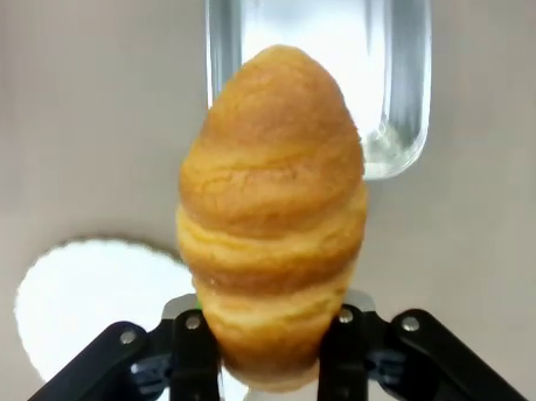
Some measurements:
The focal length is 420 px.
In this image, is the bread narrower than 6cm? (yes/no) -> Yes.
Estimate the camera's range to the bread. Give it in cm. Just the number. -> 8.7
